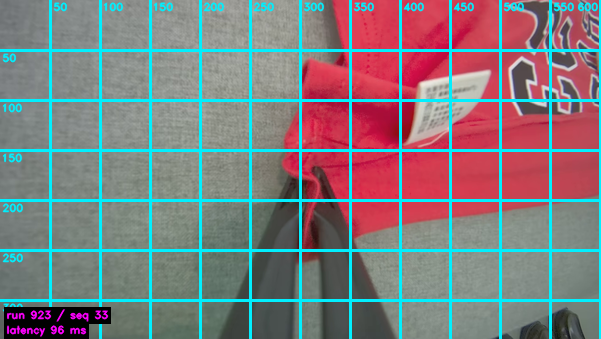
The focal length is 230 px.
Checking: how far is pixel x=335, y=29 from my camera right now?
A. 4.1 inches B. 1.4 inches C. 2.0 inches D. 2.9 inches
A. 4.1 inches
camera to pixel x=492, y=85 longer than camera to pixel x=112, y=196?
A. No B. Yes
B. Yes
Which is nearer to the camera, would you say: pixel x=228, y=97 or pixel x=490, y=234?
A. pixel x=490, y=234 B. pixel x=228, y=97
B. pixel x=228, y=97
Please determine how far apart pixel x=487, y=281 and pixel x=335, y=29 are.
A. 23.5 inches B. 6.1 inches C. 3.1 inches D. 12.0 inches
B. 6.1 inches
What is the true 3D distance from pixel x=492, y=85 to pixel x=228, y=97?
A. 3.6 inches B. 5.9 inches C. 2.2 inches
B. 5.9 inches
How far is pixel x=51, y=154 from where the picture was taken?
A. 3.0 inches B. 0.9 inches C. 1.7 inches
A. 3.0 inches
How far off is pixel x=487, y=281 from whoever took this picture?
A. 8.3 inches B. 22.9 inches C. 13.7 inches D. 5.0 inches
D. 5.0 inches
